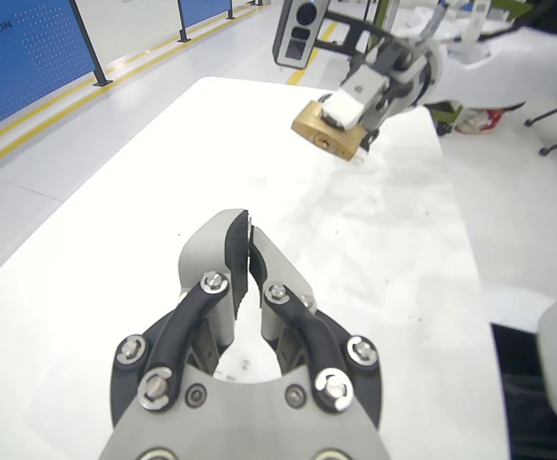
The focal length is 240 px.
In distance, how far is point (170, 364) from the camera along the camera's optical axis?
6.1 centimetres

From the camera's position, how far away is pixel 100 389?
0.628 feet

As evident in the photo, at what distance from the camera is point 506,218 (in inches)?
51.57

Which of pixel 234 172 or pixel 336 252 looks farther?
pixel 234 172

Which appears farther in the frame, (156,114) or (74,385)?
(156,114)

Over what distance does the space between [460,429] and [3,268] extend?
1.756ft

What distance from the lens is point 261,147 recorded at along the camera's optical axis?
0.44 m

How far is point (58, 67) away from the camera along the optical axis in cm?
153.5

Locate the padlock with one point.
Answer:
(328, 133)

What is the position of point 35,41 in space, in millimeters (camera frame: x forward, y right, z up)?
(1316, -1693, 1336)

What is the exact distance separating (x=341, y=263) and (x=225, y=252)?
0.764ft

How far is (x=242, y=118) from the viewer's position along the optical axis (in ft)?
1.65

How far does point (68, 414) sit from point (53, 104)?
2527mm

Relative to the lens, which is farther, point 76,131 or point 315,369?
point 76,131

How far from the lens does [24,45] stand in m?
1.26

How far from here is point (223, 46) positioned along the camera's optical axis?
9.030 ft

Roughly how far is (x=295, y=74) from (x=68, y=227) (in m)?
2.57

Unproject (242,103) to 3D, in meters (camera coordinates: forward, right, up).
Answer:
(0.543, -0.083, 0.297)
